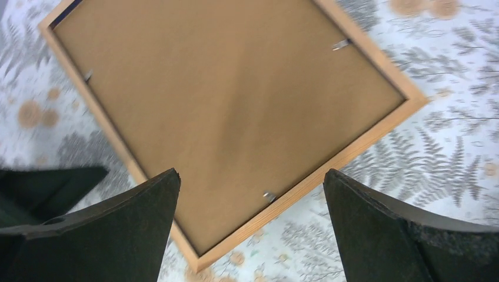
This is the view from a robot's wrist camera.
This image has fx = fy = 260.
How far must the end effector move forward until its tips are level with the small metal clip located at x=343, y=43 (inches)? -> I'd say 8 in.
lateral offset of the small metal clip located at x=343, y=43 from the gripper fingers (inches)? -> Close to 4 in to the right.
